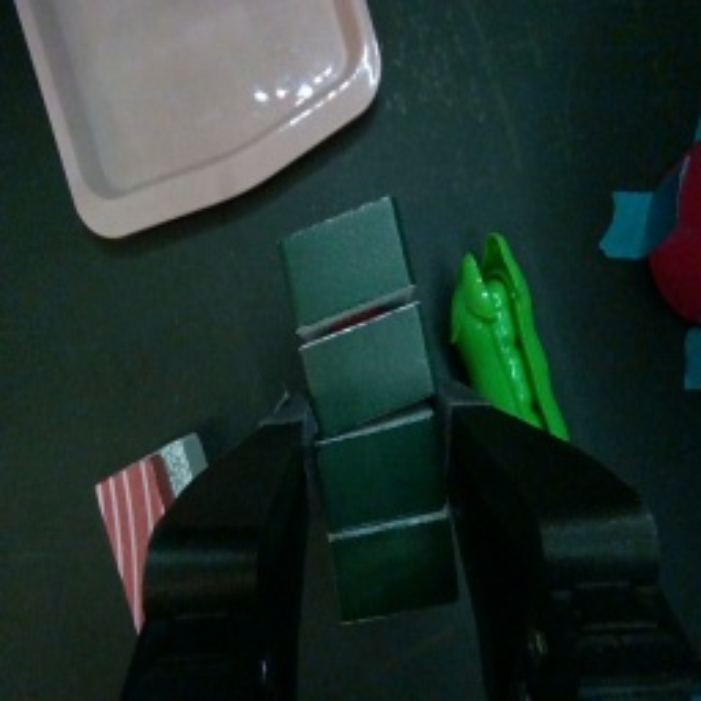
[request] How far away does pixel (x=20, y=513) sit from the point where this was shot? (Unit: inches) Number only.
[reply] 7.5
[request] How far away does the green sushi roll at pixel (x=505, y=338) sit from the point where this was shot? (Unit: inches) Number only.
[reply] 7.0
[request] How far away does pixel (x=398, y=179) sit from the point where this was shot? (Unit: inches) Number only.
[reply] 8.0
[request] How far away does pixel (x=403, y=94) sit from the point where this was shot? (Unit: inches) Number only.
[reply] 8.1
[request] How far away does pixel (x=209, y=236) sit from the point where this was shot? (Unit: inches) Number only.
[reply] 7.9
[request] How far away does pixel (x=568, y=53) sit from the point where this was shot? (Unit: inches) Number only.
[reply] 8.3
